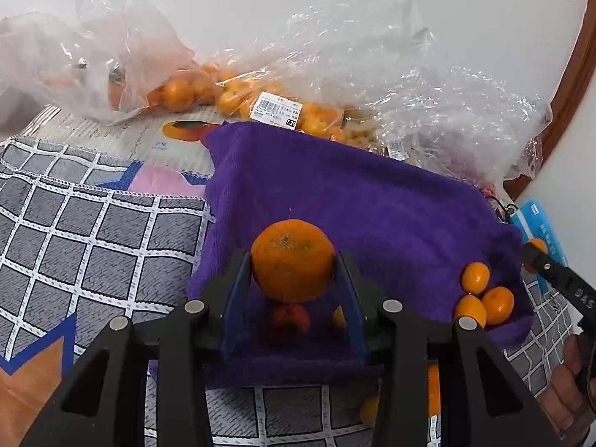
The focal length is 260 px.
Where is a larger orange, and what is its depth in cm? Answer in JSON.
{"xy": [292, 255], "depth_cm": 11.2}
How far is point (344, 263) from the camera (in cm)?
10.4
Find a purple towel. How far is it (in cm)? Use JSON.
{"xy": [412, 226], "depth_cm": 25.2}
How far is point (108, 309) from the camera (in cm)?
11.7
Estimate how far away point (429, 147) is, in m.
0.296
